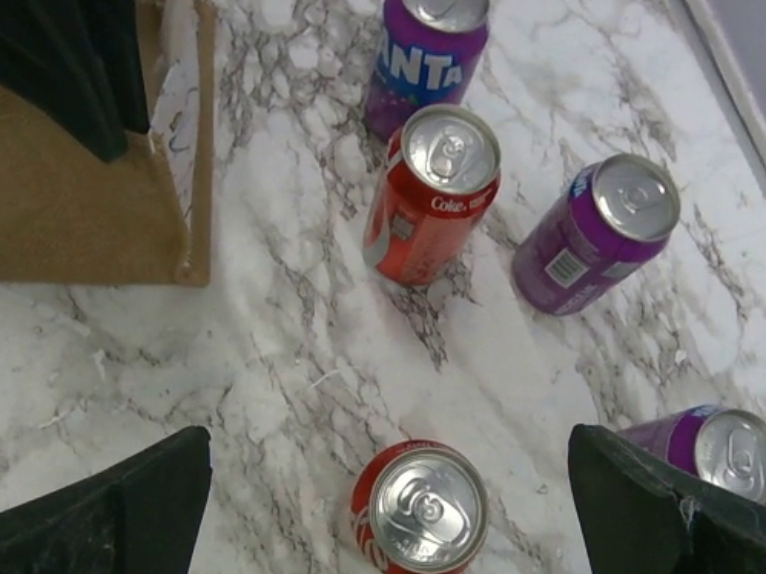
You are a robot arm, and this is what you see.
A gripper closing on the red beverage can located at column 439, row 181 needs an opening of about 5.8 cm.
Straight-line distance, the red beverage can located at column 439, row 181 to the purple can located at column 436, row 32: 9.7 cm.
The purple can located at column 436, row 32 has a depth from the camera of 33.7 cm.
